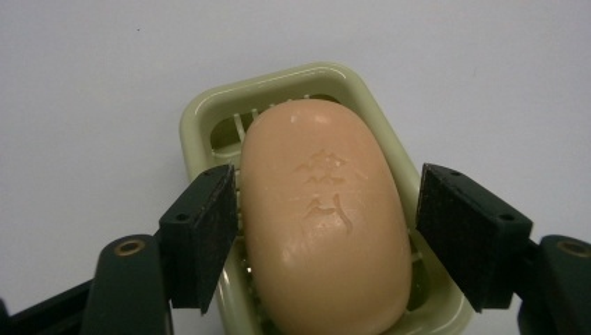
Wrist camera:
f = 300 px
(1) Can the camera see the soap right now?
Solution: yes
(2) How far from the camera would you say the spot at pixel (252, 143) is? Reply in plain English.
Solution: The spot at pixel (252, 143) sits about 9.1 centimetres away.
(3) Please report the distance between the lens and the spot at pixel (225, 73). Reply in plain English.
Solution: 17.9 centimetres from the camera.
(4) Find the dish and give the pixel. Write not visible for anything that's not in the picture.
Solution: (202, 119)
